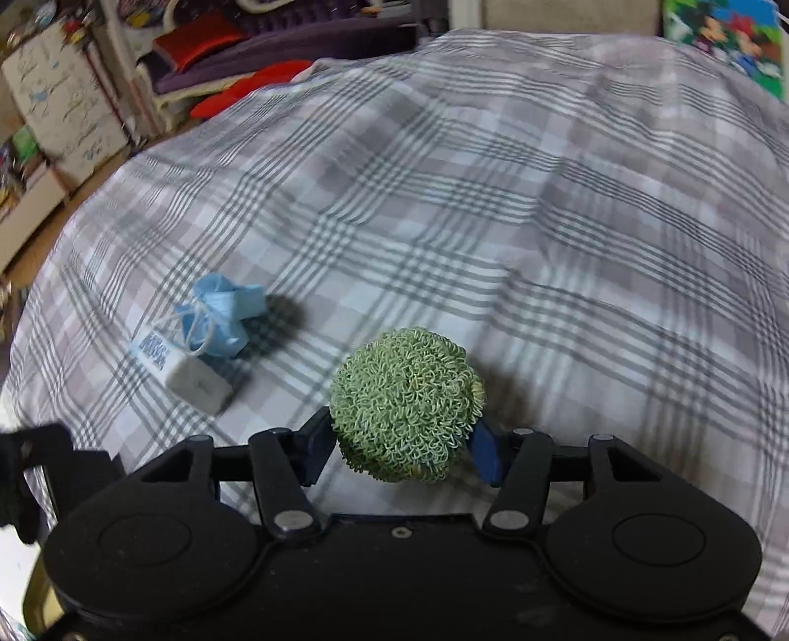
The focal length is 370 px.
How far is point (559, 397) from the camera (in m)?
0.185
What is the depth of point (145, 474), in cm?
6.3
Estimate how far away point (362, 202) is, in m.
0.307
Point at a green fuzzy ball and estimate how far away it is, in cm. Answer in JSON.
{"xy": [407, 401], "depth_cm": 11.3}
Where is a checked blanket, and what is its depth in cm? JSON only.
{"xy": [576, 208], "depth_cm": 26.9}
